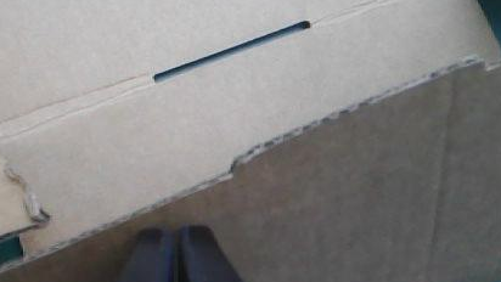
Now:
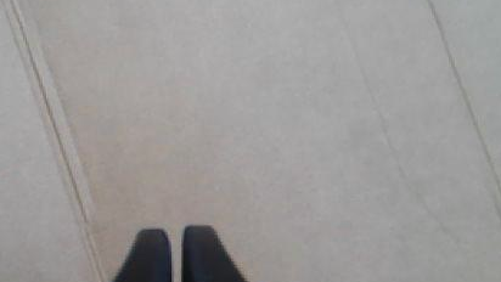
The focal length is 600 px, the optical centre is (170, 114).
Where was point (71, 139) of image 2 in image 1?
out of view
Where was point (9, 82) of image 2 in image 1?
out of view
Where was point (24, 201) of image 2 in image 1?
out of view
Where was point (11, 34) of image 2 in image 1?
out of view
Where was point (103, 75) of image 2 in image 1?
out of view
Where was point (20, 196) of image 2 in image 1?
out of view
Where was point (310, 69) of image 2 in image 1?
out of view
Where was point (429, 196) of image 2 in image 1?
out of view
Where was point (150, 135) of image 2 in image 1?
out of view
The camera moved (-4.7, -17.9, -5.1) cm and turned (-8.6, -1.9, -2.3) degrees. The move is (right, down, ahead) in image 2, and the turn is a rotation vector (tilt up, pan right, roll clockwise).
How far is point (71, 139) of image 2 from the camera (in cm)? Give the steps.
In image 1: out of view, so can't triangulate
Depth ≈ 26.8 cm
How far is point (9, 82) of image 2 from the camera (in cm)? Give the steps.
In image 1: out of view, so can't triangulate
Depth ≈ 27.0 cm
